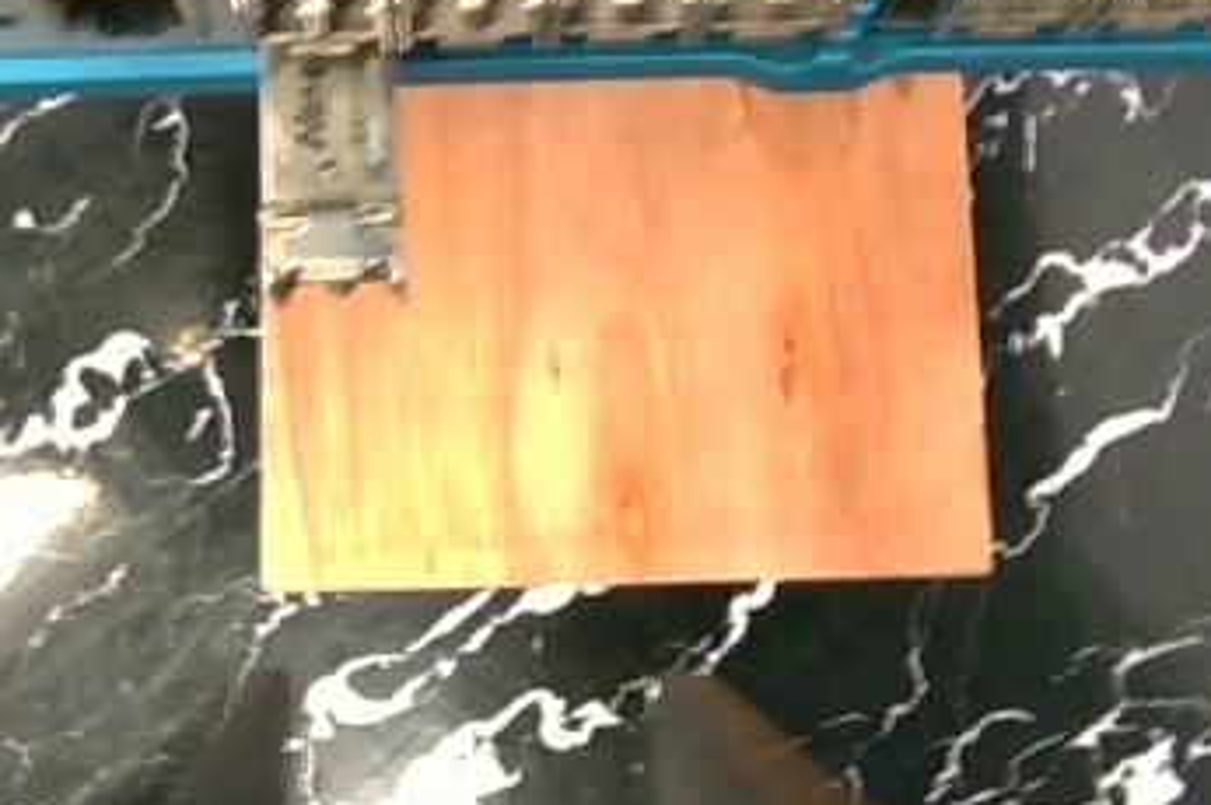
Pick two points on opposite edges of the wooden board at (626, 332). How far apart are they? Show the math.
Real size ≈ 22.1 cm
Edges: (262, 340), (976, 325)
Apparent size = sqrt((976 - 262)^2 + (340 - 325)^2) = 714 px
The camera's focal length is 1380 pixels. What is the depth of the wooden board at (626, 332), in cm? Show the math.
Distance = focal length * real size / apparent size = 1380 * 22.1 / 714 = 42.7 cm
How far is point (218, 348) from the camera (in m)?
0.443
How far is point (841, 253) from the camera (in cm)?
42.5
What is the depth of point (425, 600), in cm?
43.2
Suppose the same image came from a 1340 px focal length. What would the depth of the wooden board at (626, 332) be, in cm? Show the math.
Distance = focal length * real size / apparent size = 1340 * 22.1 / 714 = 41.5 cm
